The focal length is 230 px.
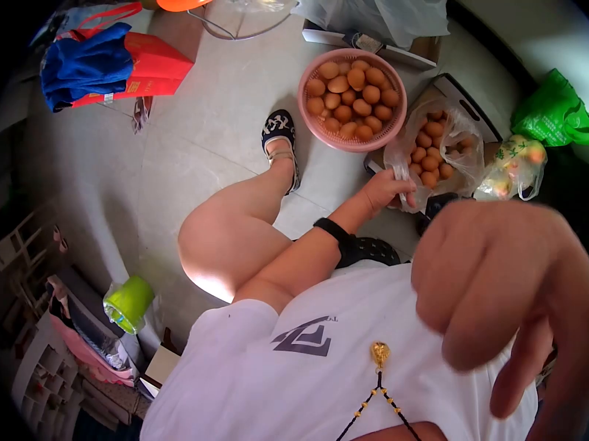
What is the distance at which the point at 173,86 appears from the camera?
57.3cm

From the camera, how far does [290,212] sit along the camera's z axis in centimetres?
74.2

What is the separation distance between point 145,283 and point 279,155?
1.02 m

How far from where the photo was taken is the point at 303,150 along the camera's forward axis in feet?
2.15

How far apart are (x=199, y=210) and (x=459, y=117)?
50.0 centimetres

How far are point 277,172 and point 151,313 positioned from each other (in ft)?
6.67

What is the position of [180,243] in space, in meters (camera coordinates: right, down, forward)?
(-0.148, 0.027, 0.267)

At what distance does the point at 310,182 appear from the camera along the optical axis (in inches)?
26.90

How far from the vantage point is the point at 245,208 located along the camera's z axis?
343 mm

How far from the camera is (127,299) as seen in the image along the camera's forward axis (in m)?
0.89

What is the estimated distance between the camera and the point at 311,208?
72.1 centimetres

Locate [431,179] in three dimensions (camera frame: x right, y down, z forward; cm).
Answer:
(37.9, -12.3, 54.5)

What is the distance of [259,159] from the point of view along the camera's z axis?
0.68 m

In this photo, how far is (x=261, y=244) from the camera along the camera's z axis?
305 mm

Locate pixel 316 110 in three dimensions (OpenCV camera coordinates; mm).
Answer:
(49, -270, 504)
